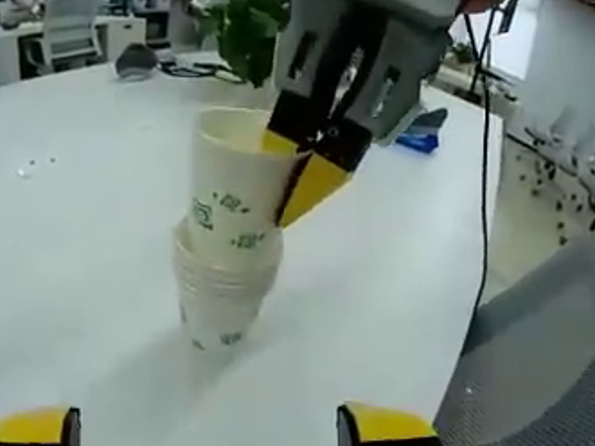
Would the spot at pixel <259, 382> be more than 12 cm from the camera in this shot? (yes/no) Yes.
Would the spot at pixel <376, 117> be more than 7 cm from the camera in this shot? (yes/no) Yes.
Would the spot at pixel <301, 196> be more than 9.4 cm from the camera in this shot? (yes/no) Yes.
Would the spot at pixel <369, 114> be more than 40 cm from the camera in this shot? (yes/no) No.
